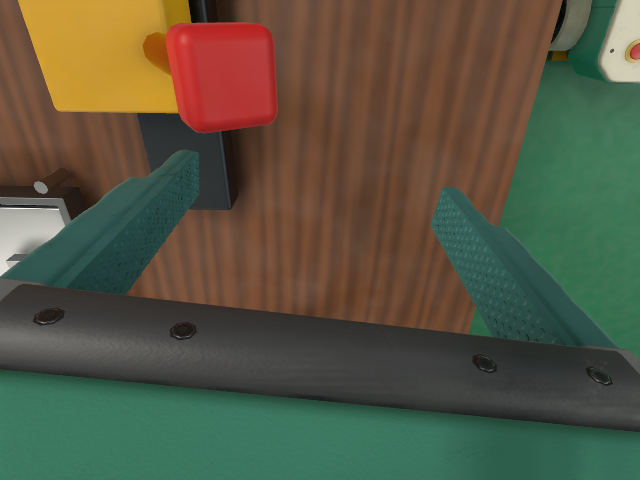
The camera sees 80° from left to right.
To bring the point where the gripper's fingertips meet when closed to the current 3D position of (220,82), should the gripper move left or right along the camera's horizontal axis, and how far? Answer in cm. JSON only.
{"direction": "left", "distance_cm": 3.5}

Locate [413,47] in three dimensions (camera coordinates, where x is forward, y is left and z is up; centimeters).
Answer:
(31.1, -7.6, 15.6)

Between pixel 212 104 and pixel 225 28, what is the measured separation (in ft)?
0.082

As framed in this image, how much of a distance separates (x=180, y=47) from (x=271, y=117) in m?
0.039

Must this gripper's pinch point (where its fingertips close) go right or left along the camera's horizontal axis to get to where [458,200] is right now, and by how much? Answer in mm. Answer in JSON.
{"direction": "right", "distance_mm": 68}

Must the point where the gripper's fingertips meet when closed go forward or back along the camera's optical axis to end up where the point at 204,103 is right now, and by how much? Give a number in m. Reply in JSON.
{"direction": "back", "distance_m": 0.072}

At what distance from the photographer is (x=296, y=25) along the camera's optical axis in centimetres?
30.6

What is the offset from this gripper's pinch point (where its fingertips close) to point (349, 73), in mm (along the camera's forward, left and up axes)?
(116, -25, 114)

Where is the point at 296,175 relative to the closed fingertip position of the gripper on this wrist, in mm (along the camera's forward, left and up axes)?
(165, 23, 36)

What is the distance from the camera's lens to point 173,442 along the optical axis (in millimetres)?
52

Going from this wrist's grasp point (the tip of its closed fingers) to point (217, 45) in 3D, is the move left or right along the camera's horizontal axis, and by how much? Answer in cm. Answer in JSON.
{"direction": "left", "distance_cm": 3.4}

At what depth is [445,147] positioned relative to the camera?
35.2cm

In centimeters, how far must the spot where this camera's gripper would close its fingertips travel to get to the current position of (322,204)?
18.1

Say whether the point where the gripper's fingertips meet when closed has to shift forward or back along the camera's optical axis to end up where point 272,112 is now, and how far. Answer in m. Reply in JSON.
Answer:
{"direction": "back", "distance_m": 0.057}

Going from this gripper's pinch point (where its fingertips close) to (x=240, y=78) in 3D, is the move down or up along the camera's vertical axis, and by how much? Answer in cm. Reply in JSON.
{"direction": "up", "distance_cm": 3.1}

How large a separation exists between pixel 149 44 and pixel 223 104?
4.64 inches

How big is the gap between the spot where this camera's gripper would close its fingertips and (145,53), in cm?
13.7

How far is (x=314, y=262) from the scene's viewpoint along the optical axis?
1.392ft

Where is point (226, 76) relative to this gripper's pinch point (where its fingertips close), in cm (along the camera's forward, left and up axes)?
(-7.3, 3.3, 3.0)

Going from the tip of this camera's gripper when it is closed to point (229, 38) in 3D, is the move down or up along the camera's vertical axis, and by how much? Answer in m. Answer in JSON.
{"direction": "up", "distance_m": 0.041}
